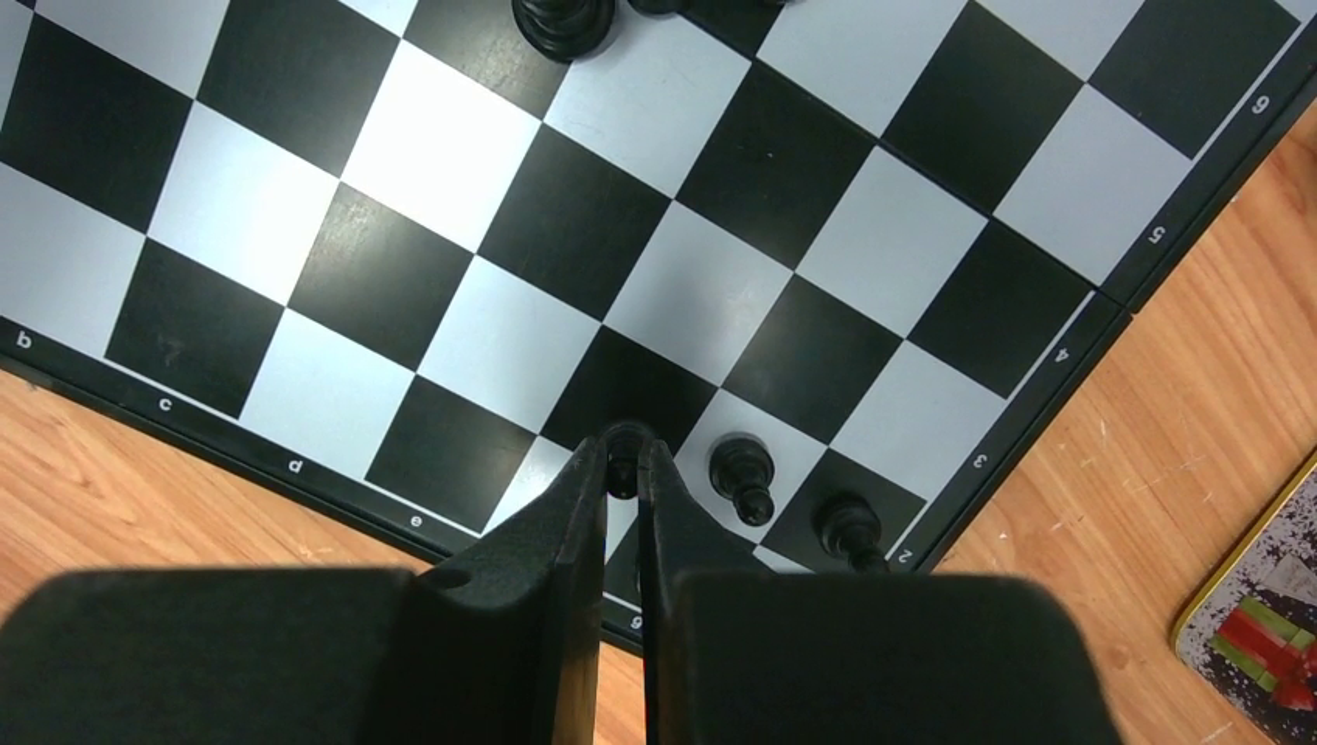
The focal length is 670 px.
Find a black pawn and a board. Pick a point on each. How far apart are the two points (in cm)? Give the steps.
Black pawn: at (738, 461), depth: about 15.9 cm
Board: at (395, 249), depth: about 14.5 cm
Gap across the image: about 9.0 cm
Depth gap = 15.9 - 14.5 = 1.4 cm
Distance = sqrt(gap across the image^2 + depth gap^2) = sqrt(9.0^2 + 1.4^2) = 9.1 cm
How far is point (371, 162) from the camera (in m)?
0.139
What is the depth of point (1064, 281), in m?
0.153
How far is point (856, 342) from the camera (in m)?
0.155
